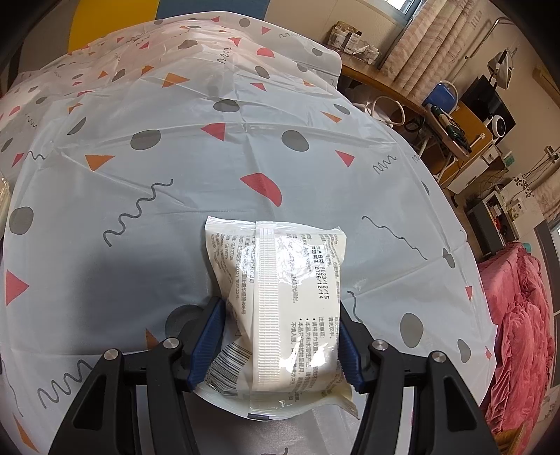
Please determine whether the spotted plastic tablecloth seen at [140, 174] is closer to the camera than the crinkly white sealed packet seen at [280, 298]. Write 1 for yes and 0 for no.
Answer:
0
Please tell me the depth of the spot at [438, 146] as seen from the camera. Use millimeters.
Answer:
About 1171 millimeters.
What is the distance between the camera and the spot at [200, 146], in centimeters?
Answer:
I'd estimate 16.7 centimeters.
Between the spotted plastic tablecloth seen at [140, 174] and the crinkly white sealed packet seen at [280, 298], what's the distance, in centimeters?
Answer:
approx 14.1 centimeters
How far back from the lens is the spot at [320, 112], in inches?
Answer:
That's 10.2 inches.
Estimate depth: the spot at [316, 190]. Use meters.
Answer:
0.181 meters from the camera.
